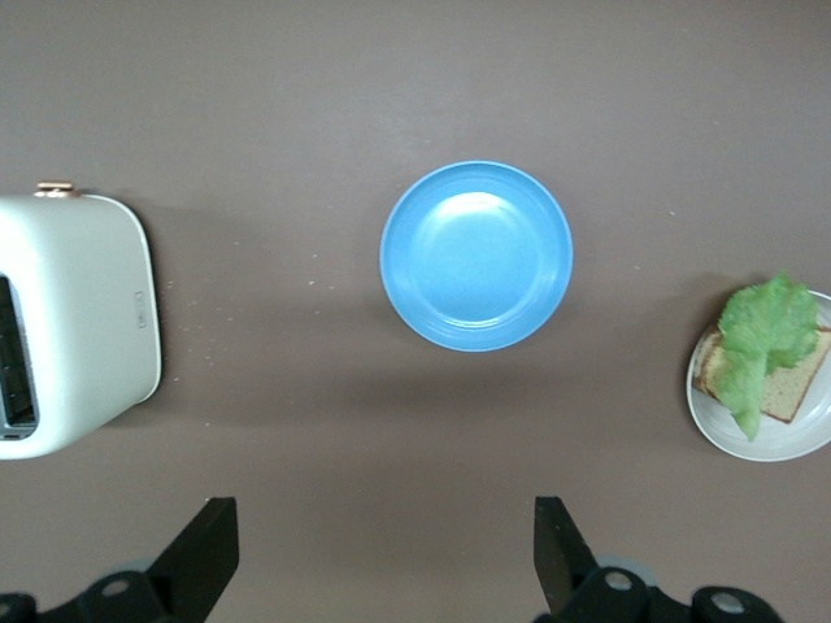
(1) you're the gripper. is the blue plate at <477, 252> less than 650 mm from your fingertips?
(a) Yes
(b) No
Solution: a
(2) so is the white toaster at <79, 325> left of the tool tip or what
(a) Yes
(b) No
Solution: a
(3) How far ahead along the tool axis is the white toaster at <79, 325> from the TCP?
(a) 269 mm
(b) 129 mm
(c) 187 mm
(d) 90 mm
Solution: a
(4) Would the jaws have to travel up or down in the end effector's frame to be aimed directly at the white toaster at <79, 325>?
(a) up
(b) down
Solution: a
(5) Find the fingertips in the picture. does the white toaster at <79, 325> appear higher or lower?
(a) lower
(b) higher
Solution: b
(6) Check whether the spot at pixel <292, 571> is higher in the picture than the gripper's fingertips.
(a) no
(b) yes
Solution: a
